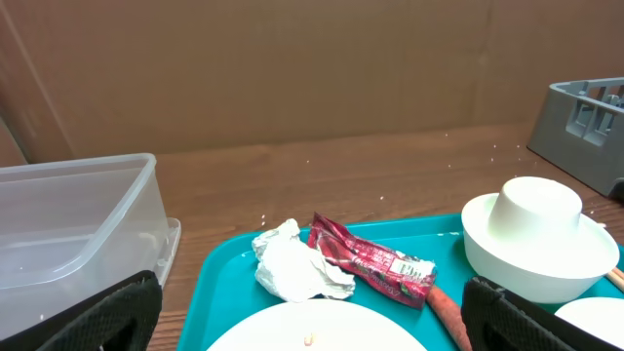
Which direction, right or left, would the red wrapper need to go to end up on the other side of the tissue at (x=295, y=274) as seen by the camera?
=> Left
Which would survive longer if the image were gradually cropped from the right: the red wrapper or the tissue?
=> The tissue
